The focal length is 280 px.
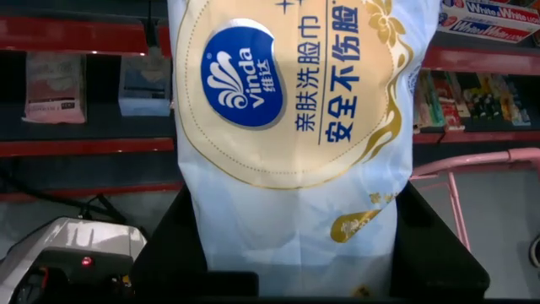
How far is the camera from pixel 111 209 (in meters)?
1.094

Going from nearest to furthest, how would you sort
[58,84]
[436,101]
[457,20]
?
[457,20]
[58,84]
[436,101]

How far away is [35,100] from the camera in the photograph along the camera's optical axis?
652 mm

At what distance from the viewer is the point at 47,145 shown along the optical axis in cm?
67.8

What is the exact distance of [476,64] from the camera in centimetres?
48.5

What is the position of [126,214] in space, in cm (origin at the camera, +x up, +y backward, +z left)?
(-23.9, -113.3, 57.7)

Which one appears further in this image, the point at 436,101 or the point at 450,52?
the point at 436,101

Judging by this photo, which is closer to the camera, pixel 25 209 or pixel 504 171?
pixel 25 209

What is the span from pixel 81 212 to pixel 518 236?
2116 mm

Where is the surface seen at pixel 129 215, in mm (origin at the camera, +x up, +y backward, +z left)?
(-246, -1135, 565)

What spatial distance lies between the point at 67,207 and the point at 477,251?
190.8 centimetres

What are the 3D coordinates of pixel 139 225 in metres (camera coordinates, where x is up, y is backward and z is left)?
(-0.285, -1.138, 0.524)

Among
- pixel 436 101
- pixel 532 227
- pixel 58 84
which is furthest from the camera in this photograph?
pixel 532 227

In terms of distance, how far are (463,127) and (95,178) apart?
4.428 ft

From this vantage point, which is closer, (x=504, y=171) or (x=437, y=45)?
(x=437, y=45)

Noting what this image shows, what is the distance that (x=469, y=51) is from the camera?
0.462 metres

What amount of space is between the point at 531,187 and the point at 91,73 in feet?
7.161

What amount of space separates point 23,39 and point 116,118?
1.349 feet

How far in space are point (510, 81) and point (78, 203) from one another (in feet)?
5.662

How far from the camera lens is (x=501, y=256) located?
143.9 centimetres

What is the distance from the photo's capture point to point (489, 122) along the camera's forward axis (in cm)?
98.8

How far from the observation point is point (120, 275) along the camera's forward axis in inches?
35.30

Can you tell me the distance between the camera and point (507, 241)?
146.2 centimetres
